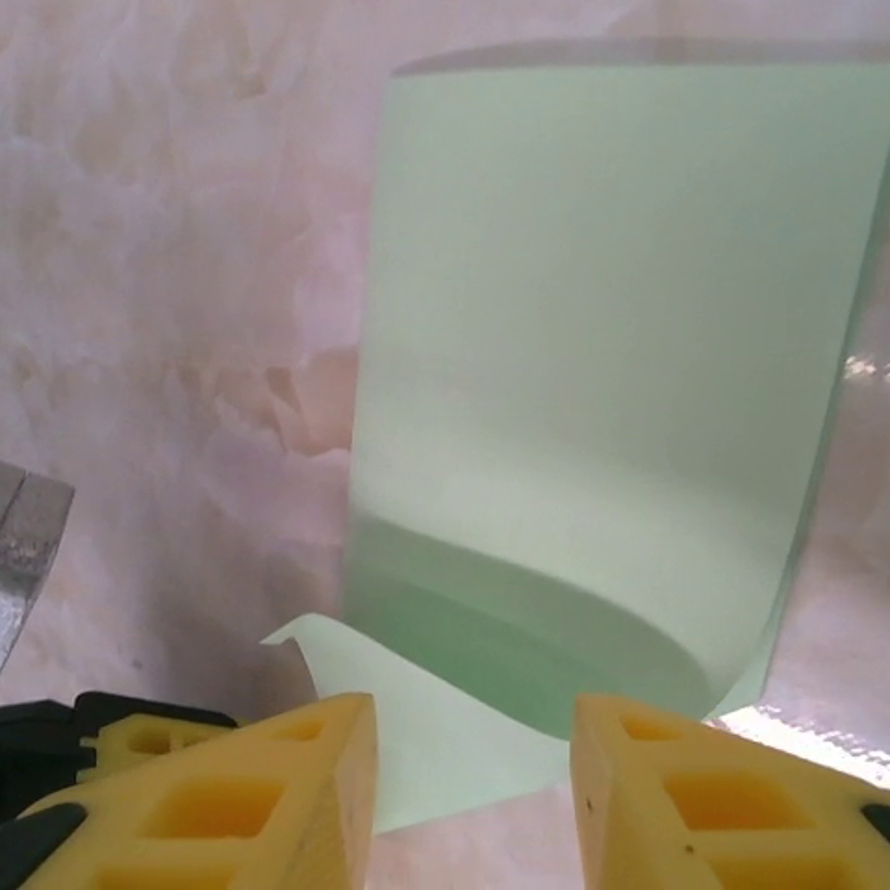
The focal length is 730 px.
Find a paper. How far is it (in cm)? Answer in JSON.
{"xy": [616, 251], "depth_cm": 12.8}
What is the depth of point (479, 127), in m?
0.140
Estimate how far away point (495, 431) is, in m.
0.147
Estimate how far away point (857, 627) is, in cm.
11.5
